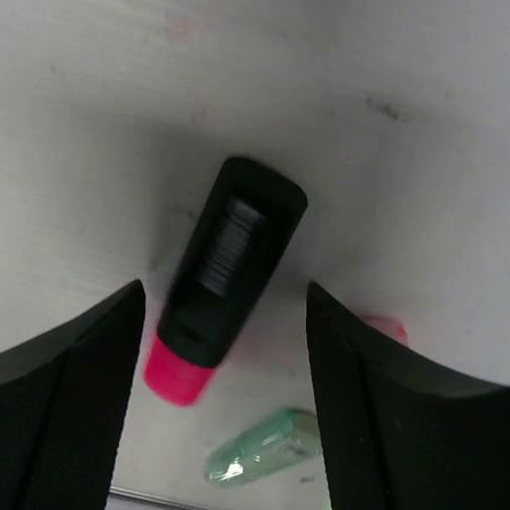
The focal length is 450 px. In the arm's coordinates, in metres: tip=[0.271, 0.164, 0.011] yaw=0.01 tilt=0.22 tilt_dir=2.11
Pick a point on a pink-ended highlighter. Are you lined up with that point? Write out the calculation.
Pink-ended highlighter: at (255, 209)
Spot straight below the gripper: (224, 291)
Error right in the image ~ 0.009 m
Error up in the image ~ 0.042 m
Image right, in the arm's axes = (cos(yaw), sin(yaw)) = (cos(0.01), sin(0.01)) = (1.000, 0.010)
Image up, in the arm's axes = (-sin(yaw), cos(yaw)) = (-0.010, 1.000)
Move = error right * image right + error up * image up = 0.009 * (1.000, 0.010) + 0.042 * (-0.010, 1.000) = (0.009, 0.042) m
New position = tip + move = (0.271, 0.164) + (0.009, 0.042) = (0.280, 0.206) m
Length of the move = sqrt(0.009**2 + 0.042**2) = 0.043 m
Lined up (within 0.02 m)? 0.043 >= 0.02, so no
